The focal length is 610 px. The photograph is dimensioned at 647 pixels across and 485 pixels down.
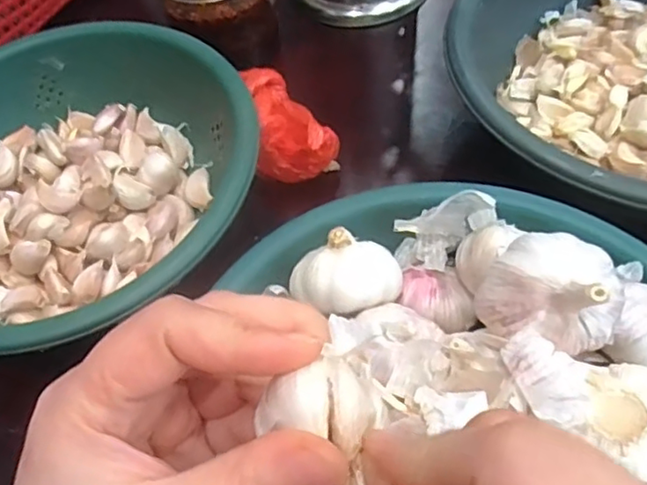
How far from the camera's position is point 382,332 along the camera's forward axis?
0.836 ft

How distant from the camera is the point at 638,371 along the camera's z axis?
223 millimetres

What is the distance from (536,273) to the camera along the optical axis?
0.23 meters

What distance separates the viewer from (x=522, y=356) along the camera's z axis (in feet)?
0.73

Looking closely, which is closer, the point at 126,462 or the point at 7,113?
the point at 126,462

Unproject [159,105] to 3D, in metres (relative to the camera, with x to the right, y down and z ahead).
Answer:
(-0.111, -0.093, 0.406)

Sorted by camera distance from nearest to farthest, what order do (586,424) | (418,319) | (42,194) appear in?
(586,424)
(418,319)
(42,194)

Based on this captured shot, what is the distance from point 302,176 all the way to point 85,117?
0.16 metres

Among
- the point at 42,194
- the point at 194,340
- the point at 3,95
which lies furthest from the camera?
the point at 3,95

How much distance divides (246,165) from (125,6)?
348 millimetres

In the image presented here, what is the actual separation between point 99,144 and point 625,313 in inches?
12.17

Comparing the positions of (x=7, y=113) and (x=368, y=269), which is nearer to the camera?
(x=368, y=269)

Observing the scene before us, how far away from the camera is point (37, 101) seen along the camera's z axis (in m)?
0.41

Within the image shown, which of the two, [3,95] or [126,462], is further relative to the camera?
[3,95]

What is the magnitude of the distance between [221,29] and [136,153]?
10.6cm

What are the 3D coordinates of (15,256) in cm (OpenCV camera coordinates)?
(-17.9, 0.8, 34.2)

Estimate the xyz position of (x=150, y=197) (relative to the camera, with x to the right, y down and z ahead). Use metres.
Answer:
(-0.105, -0.027, 0.365)

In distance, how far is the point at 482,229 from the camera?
279 mm

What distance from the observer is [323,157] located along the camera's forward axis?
1.213 ft

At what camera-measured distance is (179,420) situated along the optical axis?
7.40 inches

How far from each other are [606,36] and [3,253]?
393 millimetres

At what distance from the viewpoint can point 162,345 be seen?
0.514 feet
